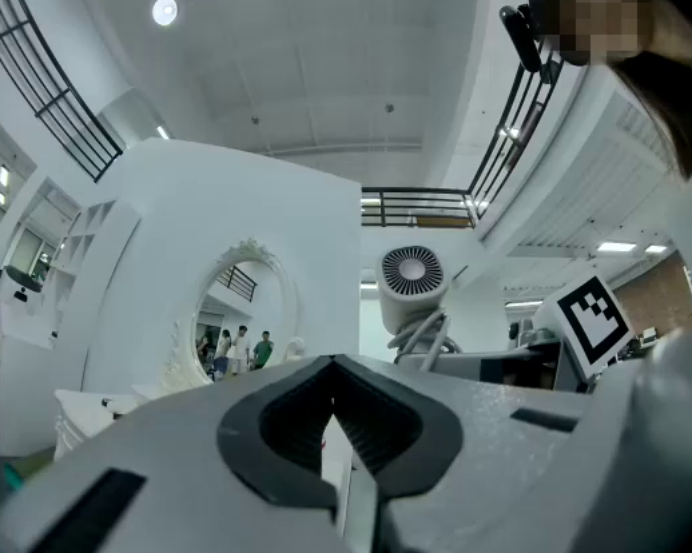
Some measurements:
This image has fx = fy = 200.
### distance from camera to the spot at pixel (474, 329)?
3.44 m

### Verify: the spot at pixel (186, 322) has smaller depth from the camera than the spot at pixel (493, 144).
yep

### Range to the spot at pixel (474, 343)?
3.33 m

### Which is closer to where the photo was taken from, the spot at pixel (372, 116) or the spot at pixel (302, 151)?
the spot at pixel (372, 116)

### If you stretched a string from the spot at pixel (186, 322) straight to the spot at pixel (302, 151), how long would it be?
4.97 m

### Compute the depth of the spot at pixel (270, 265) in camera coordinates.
0.84 m

